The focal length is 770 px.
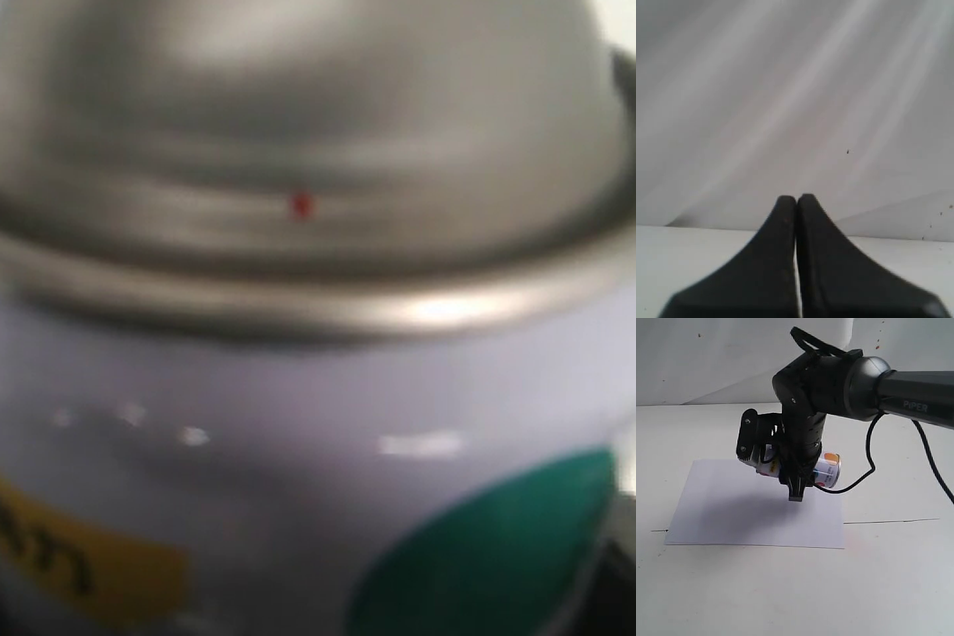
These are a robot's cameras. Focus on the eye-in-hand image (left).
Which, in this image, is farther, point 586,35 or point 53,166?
point 586,35

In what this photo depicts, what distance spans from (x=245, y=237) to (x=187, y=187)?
0.062ft

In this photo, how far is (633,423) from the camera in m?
0.239

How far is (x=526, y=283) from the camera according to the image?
21.5 cm

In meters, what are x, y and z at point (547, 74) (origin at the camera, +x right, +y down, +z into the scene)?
(0.062, -0.066, 0.210)

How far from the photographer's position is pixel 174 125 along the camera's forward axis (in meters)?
0.187

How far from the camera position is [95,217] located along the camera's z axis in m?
0.183

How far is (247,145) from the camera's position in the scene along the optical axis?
7.56 inches

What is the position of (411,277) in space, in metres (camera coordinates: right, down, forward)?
(0.024, -0.010, 0.203)

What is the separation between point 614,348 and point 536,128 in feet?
0.221

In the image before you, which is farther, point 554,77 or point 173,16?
point 554,77

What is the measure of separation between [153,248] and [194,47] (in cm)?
5.1

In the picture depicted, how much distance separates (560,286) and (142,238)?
0.382 feet

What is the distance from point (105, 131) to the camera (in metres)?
0.185

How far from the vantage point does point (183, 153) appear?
0.189 m

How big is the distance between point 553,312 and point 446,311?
1.39 inches

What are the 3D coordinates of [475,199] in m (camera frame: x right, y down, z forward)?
(0.043, -0.032, 0.211)

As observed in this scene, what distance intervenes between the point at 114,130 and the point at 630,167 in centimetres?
14.6

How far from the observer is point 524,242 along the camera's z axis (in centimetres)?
21.7

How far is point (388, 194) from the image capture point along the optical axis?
20.3 cm

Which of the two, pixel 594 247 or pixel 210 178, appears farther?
pixel 594 247
